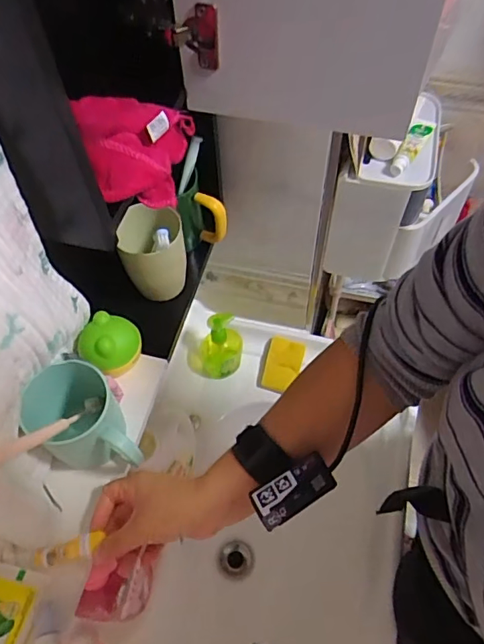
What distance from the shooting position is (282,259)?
32.79 inches

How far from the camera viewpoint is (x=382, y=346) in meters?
0.416

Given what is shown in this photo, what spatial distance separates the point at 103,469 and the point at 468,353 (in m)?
0.369

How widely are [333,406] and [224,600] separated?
594mm

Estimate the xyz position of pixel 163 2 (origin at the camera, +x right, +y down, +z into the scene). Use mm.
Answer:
(-75, -308, 484)

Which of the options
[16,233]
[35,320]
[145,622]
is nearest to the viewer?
[16,233]

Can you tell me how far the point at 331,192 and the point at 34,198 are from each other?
409mm

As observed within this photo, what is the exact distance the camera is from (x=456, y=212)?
76.1cm

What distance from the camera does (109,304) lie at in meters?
0.662

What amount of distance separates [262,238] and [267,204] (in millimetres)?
79

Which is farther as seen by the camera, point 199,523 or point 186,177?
point 186,177

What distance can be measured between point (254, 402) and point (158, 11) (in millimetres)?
672

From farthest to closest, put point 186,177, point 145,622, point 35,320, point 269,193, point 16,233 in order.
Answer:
point 145,622 → point 269,193 → point 186,177 → point 35,320 → point 16,233

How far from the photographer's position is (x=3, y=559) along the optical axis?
47.6cm

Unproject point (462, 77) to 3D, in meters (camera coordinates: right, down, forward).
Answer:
(0.477, -0.529, 1.087)

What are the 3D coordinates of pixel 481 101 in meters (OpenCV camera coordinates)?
(0.542, -0.500, 1.139)

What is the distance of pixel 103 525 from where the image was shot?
480 mm

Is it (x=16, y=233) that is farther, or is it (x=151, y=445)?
(x=151, y=445)

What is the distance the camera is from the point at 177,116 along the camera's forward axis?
46.9 centimetres

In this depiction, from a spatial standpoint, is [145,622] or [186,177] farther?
[145,622]

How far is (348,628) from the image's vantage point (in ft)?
2.734

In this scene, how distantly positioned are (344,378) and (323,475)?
3.41 inches

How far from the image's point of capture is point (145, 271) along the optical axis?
22.71 inches
